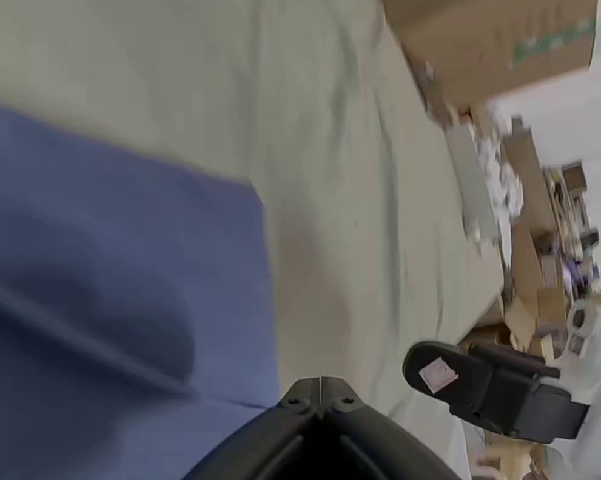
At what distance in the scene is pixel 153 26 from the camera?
166 mm

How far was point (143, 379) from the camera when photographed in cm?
12.8

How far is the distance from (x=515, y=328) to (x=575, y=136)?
6.228 ft

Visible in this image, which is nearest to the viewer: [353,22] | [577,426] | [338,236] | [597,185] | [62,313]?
[62,313]

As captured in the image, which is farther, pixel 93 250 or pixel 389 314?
pixel 389 314

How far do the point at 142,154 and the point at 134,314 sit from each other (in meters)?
0.074

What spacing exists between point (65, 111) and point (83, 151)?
0.88 inches

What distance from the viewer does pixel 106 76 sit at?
141 millimetres

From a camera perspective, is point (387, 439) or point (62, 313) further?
point (62, 313)

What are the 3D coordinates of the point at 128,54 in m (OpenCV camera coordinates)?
(-0.092, -0.097, 0.152)

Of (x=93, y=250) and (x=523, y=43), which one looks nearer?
(x=93, y=250)

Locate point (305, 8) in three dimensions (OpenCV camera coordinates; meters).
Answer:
(0.002, -0.248, 0.317)

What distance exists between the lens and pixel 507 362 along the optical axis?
0.581 feet

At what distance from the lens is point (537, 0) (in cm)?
47.8

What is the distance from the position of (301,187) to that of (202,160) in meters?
0.085

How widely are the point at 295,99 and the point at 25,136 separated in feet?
0.667

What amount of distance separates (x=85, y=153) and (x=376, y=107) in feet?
1.156

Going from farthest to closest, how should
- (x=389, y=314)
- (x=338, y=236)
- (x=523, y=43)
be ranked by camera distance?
1. (x=523, y=43)
2. (x=389, y=314)
3. (x=338, y=236)

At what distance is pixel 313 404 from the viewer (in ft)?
0.291

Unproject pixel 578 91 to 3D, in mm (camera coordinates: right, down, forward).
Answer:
(1925, -1046, 1736)

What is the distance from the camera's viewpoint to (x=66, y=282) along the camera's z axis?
112 mm

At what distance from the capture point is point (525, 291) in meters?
1.263

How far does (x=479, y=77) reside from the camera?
2.603 feet
